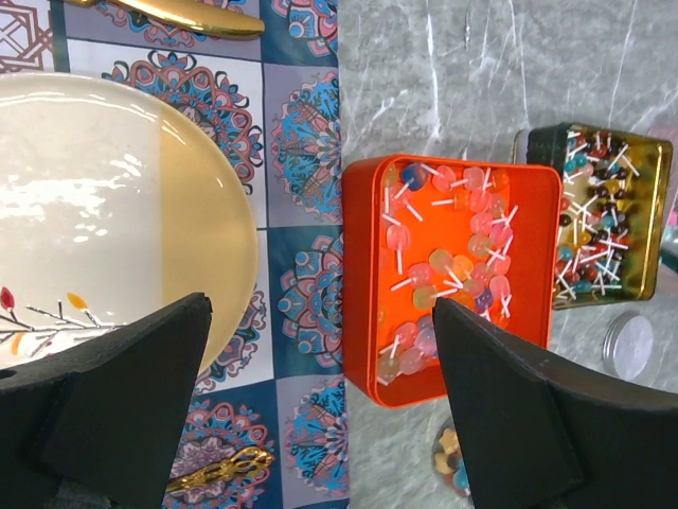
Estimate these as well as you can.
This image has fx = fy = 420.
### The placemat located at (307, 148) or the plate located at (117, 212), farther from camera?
The placemat.

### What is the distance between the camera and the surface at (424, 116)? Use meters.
The camera is 0.351 m from the surface at (424, 116).

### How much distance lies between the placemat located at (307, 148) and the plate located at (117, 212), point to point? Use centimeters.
Roughly 13.5 cm.

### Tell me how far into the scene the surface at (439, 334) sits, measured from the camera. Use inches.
About 5.8 in.

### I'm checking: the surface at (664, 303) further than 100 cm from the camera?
No

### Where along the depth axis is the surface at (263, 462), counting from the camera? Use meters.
It's 0.322 m away.

